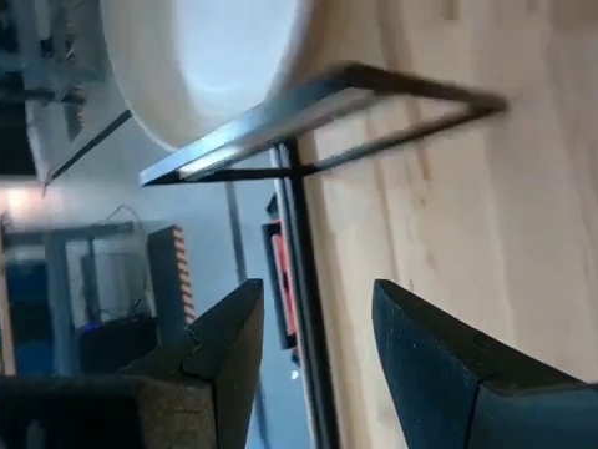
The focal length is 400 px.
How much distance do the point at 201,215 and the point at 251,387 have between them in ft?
7.482

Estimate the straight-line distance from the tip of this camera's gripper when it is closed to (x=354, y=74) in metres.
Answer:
0.093

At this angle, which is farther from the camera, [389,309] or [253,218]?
[253,218]

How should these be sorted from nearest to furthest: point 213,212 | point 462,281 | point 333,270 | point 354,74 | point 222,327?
point 222,327
point 354,74
point 462,281
point 333,270
point 213,212

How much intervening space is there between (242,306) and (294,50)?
0.570ft

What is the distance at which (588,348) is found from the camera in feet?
0.847

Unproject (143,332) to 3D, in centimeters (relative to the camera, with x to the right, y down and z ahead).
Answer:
(-109.3, 75.9, 279.2)

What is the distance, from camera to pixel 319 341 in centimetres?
41.9

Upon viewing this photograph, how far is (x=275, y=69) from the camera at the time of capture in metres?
0.230

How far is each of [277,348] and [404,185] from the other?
5.526 feet

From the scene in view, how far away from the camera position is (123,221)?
3.136 metres

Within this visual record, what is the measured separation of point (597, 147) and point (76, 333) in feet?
9.537

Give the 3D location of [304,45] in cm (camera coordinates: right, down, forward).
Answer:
(0.3, -9.5, 21.5)

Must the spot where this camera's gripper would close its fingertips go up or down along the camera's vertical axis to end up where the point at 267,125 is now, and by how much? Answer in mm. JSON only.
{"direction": "up", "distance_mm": 67}

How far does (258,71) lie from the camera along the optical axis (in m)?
0.243

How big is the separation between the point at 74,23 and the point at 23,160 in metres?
2.061

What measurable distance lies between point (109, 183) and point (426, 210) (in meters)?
3.446

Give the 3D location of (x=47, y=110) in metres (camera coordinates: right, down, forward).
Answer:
(-2.841, -1.289, 4.451)

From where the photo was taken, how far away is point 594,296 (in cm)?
25.4

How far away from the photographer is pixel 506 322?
0.293m

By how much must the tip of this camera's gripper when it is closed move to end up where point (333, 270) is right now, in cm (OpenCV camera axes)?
(2.8, 2.6, 29.9)

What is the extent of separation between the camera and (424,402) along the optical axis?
7.6cm

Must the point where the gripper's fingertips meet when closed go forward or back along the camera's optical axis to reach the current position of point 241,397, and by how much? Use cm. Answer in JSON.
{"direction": "back", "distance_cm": 3.5}

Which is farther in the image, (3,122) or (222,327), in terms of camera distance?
(3,122)

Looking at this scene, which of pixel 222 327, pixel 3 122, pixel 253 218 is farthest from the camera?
pixel 3 122

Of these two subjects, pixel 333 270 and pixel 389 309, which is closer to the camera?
pixel 389 309

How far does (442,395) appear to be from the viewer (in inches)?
2.74
